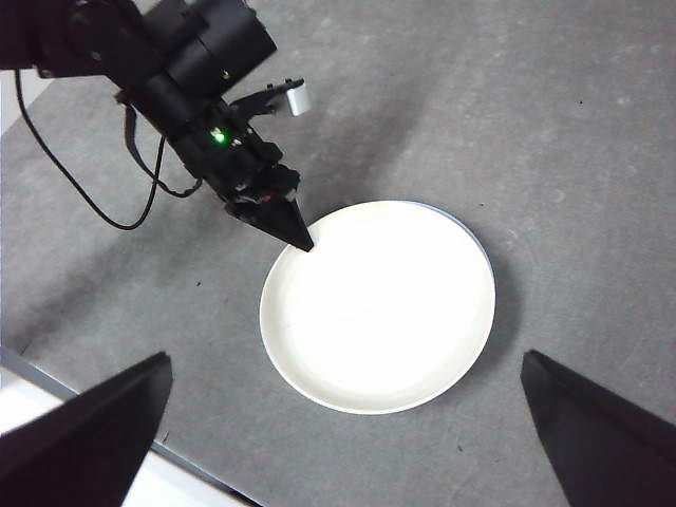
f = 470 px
Input: Depth of the white plate from the viewer?
(A) 45 centimetres (B) 29 centimetres
Output: (A) 45 centimetres
Input: From this photo, how wide is the white plate?
(A) 22 centimetres (B) 12 centimetres
Output: (A) 22 centimetres
